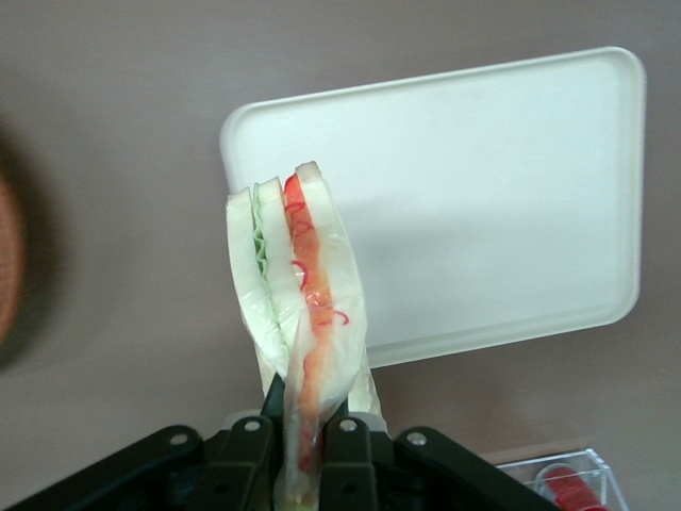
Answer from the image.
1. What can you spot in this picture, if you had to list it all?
I can see a wrapped sandwich held in a black gripper, a white rectangular tray, part of a round brown object, and a clear container with something red in it, all over a grey-brown surface.
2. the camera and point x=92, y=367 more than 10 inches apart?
yes
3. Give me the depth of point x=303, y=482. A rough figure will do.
4 inches
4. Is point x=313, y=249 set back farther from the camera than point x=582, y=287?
no
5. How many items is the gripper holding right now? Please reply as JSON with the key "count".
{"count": 1}
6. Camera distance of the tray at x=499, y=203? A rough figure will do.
15 inches
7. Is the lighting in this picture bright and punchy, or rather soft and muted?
The lighting is rather soft and muted, with a slightly hazy look.
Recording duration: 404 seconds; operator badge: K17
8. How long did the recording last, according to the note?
The recording lasted 404 seconds.
